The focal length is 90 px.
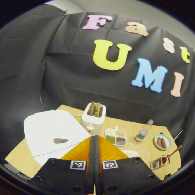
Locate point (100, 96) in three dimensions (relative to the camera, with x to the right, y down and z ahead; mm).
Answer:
(33, -8, 846)

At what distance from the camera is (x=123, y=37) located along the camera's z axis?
0.628 meters

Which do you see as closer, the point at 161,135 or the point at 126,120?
the point at 161,135

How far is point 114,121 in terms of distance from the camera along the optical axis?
2.543ft

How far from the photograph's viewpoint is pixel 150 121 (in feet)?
1.479

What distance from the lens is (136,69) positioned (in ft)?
2.352

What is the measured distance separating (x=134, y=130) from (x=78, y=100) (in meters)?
0.645

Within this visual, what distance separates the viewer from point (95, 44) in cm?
68.0

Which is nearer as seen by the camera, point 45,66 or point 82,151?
point 82,151

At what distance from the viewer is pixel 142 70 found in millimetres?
705

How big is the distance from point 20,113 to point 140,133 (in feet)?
3.605

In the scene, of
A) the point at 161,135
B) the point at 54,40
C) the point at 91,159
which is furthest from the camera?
the point at 54,40

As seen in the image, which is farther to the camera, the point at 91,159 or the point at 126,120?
the point at 126,120

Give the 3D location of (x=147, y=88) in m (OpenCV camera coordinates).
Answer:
(0.490, -0.102, 0.743)

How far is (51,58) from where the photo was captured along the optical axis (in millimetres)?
749

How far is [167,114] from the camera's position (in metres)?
0.773

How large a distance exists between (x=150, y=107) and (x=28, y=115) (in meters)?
1.341

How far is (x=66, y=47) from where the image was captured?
0.705 m

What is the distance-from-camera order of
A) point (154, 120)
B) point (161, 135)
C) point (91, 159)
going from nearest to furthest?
1. point (91, 159)
2. point (161, 135)
3. point (154, 120)

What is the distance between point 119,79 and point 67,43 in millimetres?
684

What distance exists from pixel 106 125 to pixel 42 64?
94.7 centimetres

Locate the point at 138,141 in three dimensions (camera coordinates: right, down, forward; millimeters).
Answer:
(292, 344, 488)

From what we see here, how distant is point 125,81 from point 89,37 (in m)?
0.608
